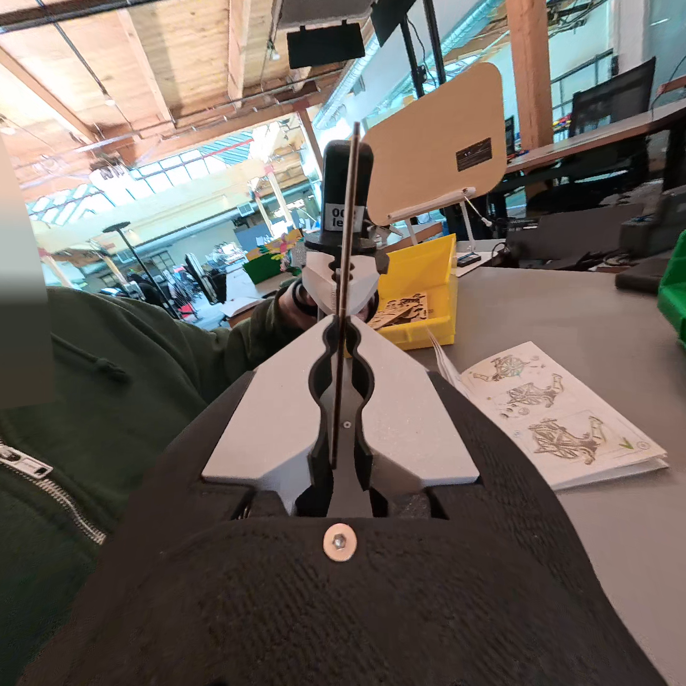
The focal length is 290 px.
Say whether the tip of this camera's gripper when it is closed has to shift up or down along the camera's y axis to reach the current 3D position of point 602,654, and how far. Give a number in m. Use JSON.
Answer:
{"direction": "down", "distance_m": 0.056}

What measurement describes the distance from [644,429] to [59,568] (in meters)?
0.41

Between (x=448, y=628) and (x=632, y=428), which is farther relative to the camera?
(x=632, y=428)

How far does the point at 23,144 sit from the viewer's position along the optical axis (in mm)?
4195

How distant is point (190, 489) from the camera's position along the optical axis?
0.205 ft

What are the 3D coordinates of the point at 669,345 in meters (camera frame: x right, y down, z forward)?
(0.324, 0.002, 0.286)

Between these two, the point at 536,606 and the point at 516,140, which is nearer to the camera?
the point at 536,606

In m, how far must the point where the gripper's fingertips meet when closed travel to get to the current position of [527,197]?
3.19

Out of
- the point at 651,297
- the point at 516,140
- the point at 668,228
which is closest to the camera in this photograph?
the point at 651,297

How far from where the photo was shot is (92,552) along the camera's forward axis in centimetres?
18.4

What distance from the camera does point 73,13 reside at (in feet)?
7.61

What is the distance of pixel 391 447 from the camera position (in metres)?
0.07

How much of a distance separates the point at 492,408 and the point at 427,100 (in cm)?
68.7

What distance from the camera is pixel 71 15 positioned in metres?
2.32

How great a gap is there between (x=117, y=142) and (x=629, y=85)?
21.604 feet

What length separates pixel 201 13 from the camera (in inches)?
133.37

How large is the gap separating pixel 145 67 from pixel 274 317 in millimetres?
5055

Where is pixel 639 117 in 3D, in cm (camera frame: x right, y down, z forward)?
(163.3, -124.5, 158.8)

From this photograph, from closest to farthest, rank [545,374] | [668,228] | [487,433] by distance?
[487,433] → [545,374] → [668,228]

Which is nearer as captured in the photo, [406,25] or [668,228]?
[668,228]

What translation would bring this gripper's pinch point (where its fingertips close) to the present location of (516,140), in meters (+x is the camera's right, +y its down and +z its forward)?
(1.948, -2.260, 3.085)

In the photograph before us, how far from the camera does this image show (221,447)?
0.07m

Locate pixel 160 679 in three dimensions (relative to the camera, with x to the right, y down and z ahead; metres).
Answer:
(-0.024, 0.043, 0.037)

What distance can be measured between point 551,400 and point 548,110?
10.368 ft

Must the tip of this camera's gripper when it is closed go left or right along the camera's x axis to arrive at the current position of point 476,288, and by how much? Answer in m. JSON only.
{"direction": "right", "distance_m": 0.265}

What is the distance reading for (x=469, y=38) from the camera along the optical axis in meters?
4.25

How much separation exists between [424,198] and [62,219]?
649.6cm
